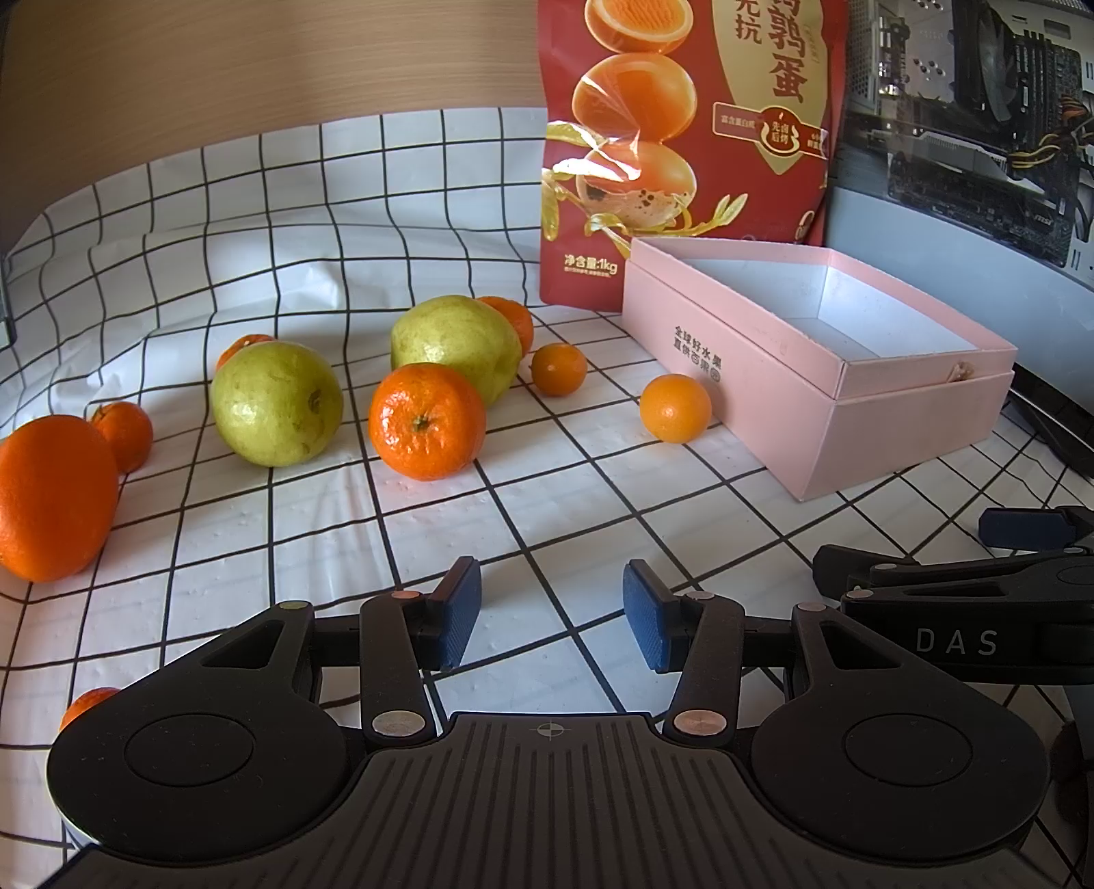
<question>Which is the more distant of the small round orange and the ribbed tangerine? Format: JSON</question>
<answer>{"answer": "small round orange"}</answer>
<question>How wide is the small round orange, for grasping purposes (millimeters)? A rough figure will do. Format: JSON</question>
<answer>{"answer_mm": 34}</answer>
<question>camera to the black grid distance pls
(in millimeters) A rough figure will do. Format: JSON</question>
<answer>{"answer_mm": 196}</answer>
